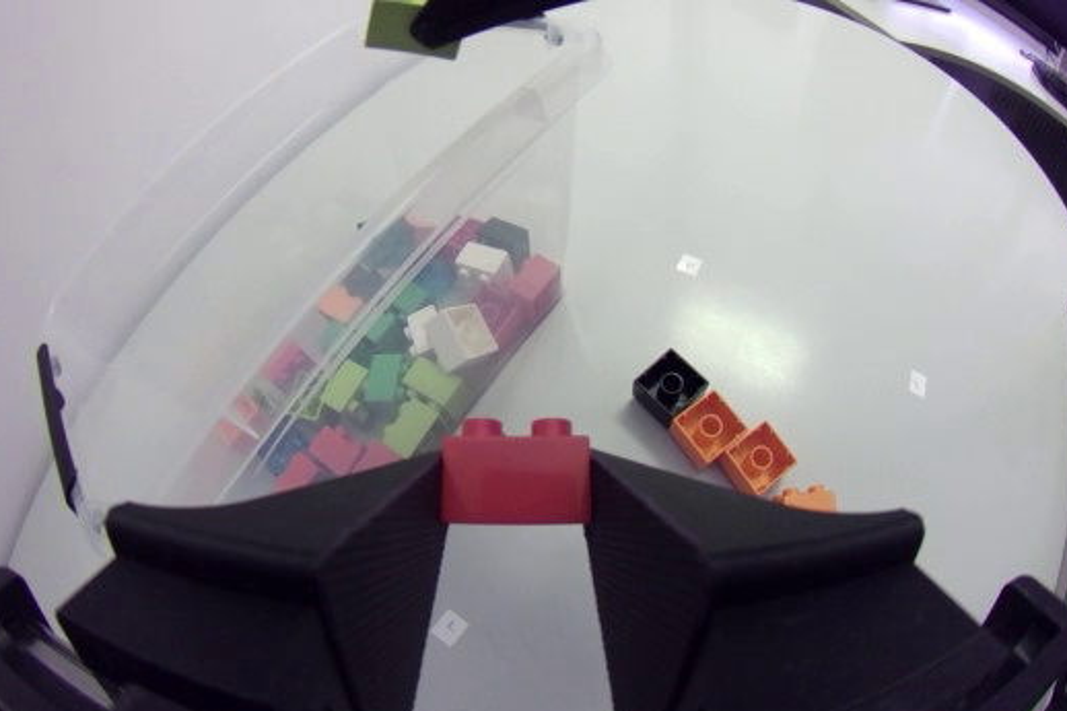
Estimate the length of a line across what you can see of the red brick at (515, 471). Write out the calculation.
Physical size ≈ 1.9 cm
Endpoints: (515, 435), (515, 524)
Size in the image = 524 - 435 = 89 px
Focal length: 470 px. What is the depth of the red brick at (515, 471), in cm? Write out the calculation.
Distance from the camera = focal length · physical size / size in the image = 470 · 1.9 / 89 = 10.0 cm
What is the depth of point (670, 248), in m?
0.326
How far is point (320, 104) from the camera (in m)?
0.254
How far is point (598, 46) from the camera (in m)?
0.169
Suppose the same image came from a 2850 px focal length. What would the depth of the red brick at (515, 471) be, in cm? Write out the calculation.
Distance from the camera = focal length · physical size / size in the image = 2850 · 1.9 / 89 = 60.8 cm
